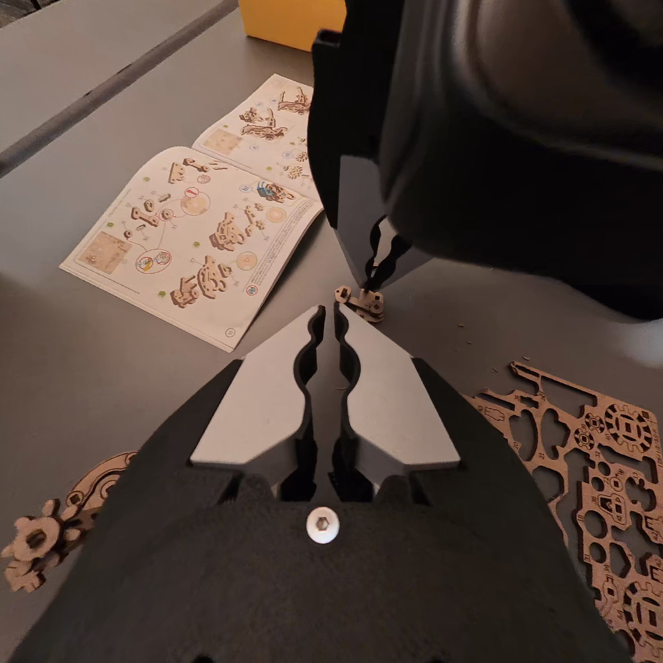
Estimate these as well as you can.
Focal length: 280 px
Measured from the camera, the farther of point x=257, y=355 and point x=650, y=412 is point x=650, y=412.
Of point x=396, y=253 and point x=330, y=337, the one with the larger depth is point x=330, y=337.
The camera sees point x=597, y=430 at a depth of 7.1 inches.
